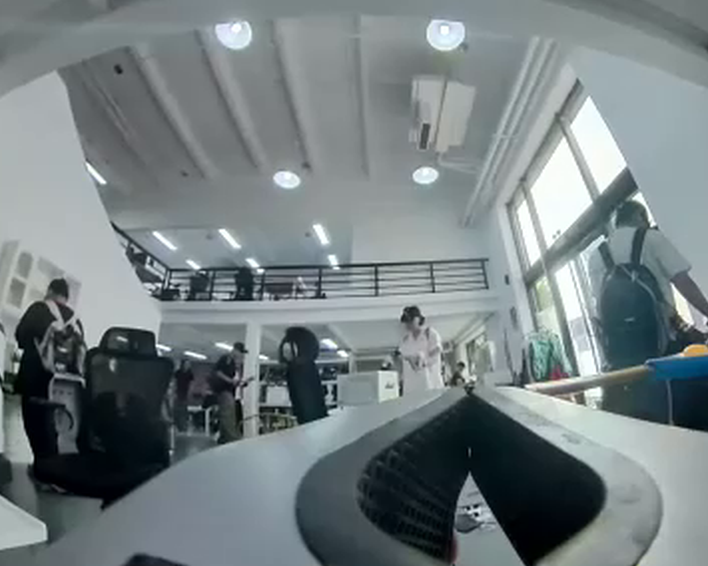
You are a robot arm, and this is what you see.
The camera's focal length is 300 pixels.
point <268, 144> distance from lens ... 7.1 metres
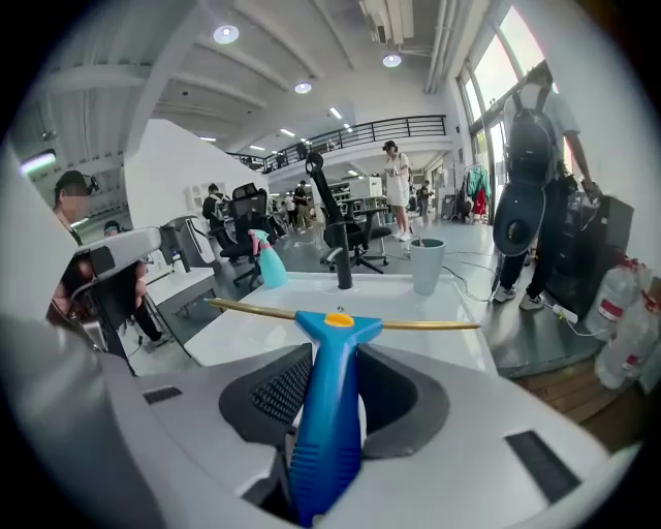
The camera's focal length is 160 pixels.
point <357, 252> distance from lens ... 1.7 metres
